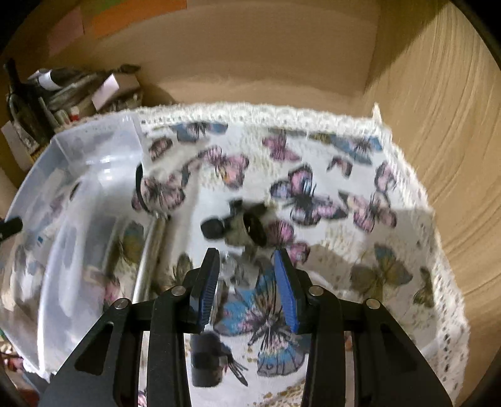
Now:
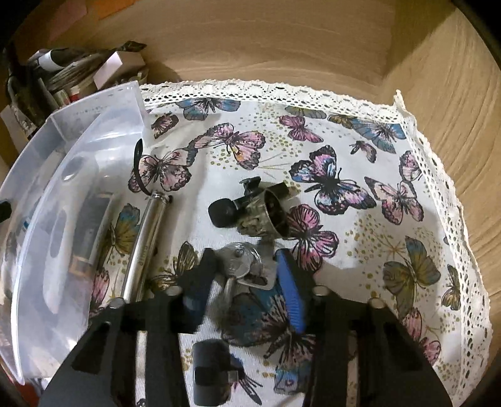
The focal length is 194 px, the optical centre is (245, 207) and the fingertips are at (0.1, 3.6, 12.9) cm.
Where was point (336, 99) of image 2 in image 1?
[316, 116]
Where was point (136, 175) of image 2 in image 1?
[138, 195]
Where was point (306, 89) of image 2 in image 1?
[288, 109]
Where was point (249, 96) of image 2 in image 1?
[235, 119]
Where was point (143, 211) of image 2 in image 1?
[147, 228]
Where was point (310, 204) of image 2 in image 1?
[285, 219]
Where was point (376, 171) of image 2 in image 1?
[351, 184]
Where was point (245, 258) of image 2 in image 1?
[230, 265]
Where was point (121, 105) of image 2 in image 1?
[121, 130]
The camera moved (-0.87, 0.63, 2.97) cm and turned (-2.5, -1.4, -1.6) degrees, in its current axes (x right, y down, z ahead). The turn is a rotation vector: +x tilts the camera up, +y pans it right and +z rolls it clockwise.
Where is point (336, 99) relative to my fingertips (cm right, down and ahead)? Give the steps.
Match in image 1: (316, 116)
Lens distortion: too large to triangulate
Depth ≈ 21.3 cm
Right of the camera ≈ 12.4 cm
Down from the camera ≈ -14.9 cm
From the fingertips = (right, down, depth) - fingertips = (12.4, -14.9, 21.3) - (0.1, 3.6, 12.9) = (12.3, -18.5, 8.4) cm
Between the fingers? no
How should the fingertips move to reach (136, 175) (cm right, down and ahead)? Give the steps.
Match in image 1: (138, 195)
Lens distortion: too large to triangulate
Depth ≈ 15.2 cm
Right of the camera ≈ -9.7 cm
Down from the camera ≈ -2.9 cm
From the fingertips = (right, down, depth) - fingertips = (-9.7, -2.9, 15.2) - (0.1, 3.6, 12.9) = (-9.8, -6.5, 2.3) cm
Between the fingers? no
